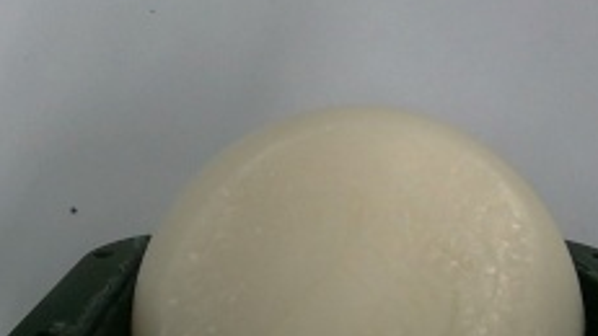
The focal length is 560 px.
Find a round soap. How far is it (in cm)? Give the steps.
Location: (358, 324)
Endpoints: (135, 328), (581, 328)
Apparent size = 581 - 135 = 446 px
Physical size ≈ 5.8 cm
Distance from the camera = focal length × physical size / apparent size = 560 × 5.8 / 446 = 7.3 cm
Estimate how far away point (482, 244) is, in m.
0.072
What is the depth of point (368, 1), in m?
0.123
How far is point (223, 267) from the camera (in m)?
0.072
